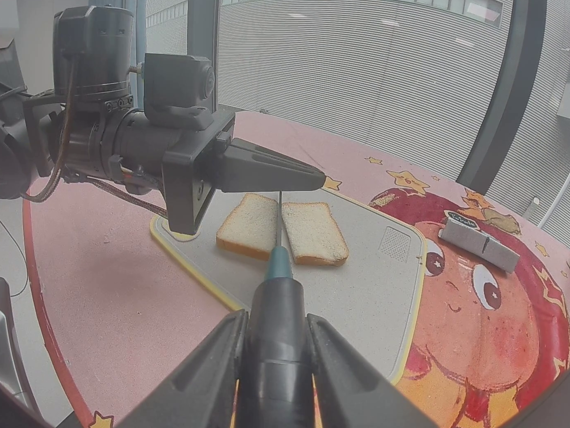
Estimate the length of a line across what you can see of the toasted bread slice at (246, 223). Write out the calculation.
True size ~ 5.0 cm
Opposite edges: (226, 218), (277, 231)
Apparent size = sqrt((277 - 226)**2 + (231 - 218)**2) = 53 px
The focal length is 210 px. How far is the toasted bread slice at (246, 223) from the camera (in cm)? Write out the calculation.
Depth = focal length * true size / apparent size = 210 * 5.0 / 53 = 19.8 cm
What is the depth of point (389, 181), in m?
0.340
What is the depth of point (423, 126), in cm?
70.5
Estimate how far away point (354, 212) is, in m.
0.251
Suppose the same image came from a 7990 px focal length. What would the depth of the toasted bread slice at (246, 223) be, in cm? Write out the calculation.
Depth = focal length * true size / apparent size = 7990 * 5.0 / 53 = 753.8 cm
